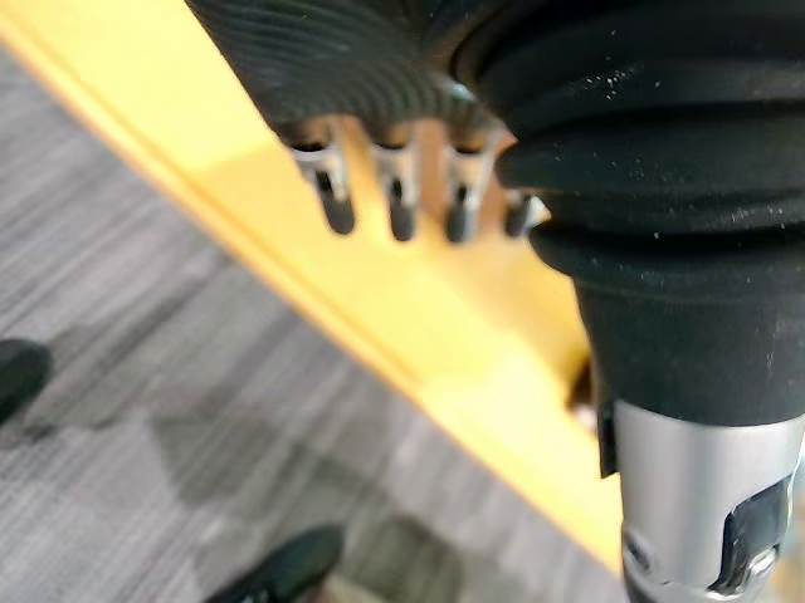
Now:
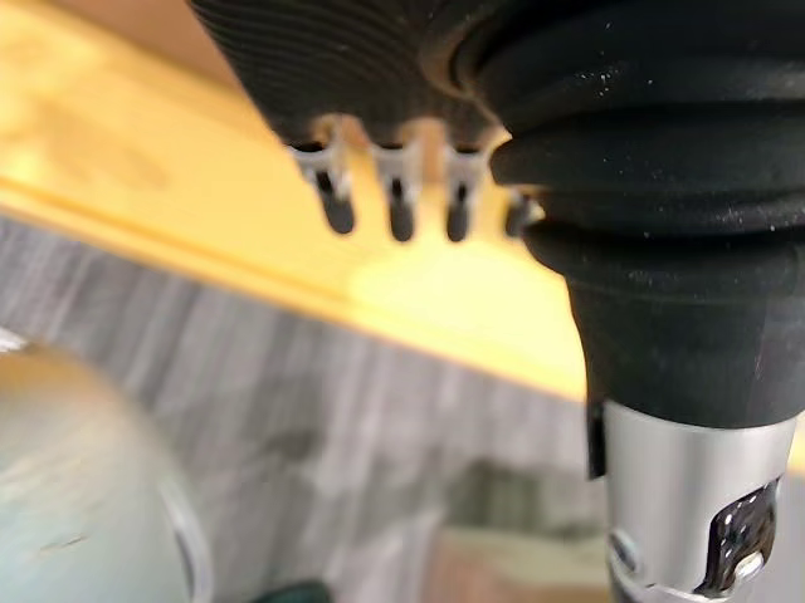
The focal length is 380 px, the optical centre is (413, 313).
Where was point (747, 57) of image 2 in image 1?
on the gripper
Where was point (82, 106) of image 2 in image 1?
[259, 121]
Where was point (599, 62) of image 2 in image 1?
on the gripper
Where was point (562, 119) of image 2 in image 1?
on the gripper
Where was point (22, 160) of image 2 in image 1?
[206, 141]
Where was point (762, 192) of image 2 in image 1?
on the gripper
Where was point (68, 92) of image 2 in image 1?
[254, 110]
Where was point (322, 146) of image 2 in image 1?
on the gripper
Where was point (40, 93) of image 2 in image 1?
[236, 105]
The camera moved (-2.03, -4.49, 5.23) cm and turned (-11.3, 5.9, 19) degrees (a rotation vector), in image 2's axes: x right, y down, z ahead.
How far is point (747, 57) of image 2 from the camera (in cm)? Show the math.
In image 1: it moves with the camera, so can't triangulate
Depth: about 4.4 cm
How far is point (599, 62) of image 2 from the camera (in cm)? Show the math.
In image 1: it moves with the camera, so can't triangulate
Depth: about 5.2 cm
